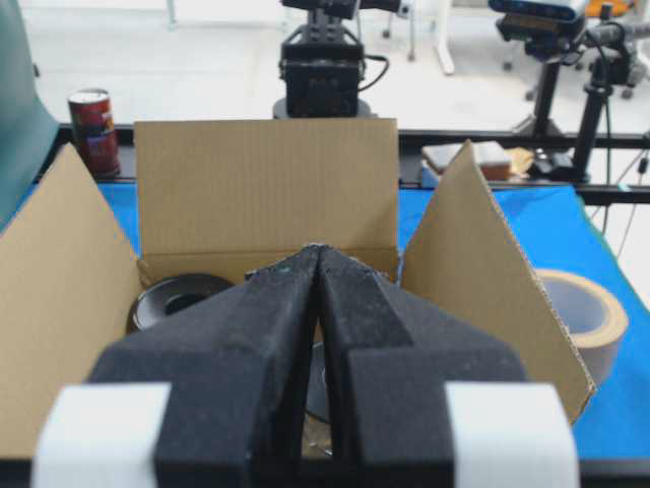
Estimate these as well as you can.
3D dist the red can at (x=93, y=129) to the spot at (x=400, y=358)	68 centimetres
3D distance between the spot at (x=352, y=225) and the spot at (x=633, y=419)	23 centimetres
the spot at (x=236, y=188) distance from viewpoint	48 centimetres
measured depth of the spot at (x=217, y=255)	49 centimetres
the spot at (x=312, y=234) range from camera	49 centimetres
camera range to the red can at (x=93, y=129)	70 centimetres
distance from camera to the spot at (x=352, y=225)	49 centimetres
